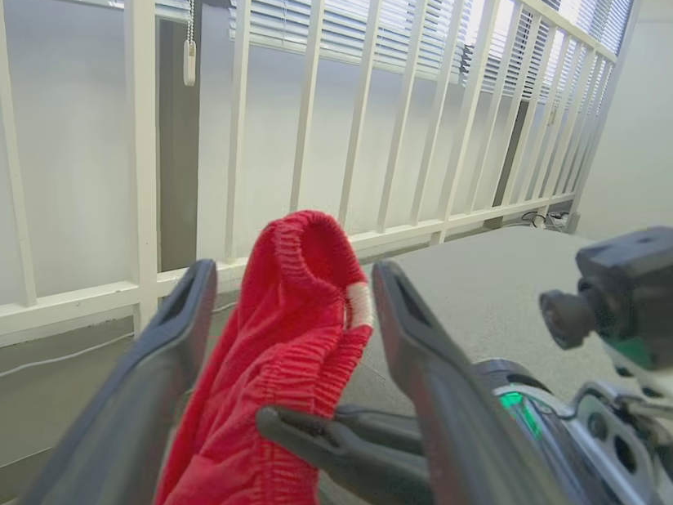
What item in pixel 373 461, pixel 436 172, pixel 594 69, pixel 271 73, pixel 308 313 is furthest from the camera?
pixel 594 69

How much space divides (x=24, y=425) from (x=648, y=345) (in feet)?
2.68

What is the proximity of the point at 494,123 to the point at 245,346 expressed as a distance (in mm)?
1777

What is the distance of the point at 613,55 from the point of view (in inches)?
88.64

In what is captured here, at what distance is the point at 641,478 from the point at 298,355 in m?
0.11

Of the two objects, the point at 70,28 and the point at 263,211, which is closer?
the point at 70,28

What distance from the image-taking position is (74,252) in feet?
2.77

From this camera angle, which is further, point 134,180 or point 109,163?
point 109,163

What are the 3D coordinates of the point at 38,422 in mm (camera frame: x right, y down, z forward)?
(-502, 291, 606)

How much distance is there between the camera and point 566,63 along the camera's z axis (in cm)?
198.5

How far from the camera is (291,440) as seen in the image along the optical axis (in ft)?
0.39

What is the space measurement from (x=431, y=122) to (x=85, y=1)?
1.04m

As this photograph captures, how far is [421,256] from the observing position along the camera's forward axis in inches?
32.90

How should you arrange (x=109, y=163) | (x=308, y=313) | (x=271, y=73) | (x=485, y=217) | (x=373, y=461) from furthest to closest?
(x=485, y=217) > (x=271, y=73) > (x=109, y=163) > (x=308, y=313) > (x=373, y=461)

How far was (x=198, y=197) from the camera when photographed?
0.99m

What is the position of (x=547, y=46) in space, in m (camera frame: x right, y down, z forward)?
(0.890, -0.877, 1.803)

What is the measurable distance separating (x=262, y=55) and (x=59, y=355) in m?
0.86

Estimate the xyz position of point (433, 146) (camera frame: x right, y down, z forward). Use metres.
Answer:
(0.315, -0.350, 1.380)

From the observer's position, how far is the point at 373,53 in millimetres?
1030

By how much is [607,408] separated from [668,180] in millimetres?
2604

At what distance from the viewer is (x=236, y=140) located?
0.79m

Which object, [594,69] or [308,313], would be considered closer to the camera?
[308,313]

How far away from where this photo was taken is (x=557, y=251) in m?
1.02
